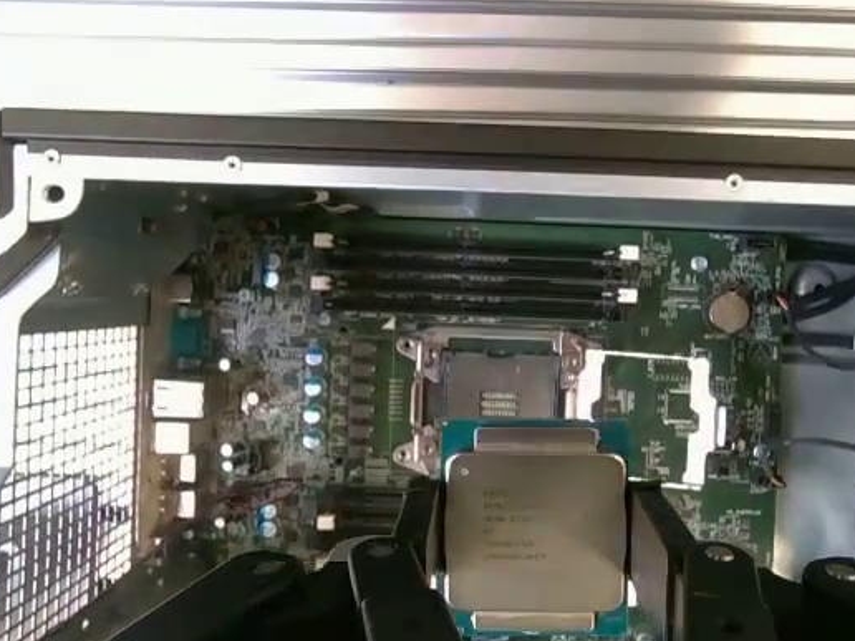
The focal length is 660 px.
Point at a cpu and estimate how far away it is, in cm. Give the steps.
Position in the image: (536, 542)
Edge pixels: (534, 423), (534, 633)
Apparent span = 633 - 423 = 210 px
Physical span ≈ 5.0 cm
Depth = focal length * physical span / apparent span = 660 * 5.0 / 210 = 15.7 cm
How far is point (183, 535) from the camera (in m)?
0.32
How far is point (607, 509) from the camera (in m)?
0.16
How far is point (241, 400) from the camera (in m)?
0.33
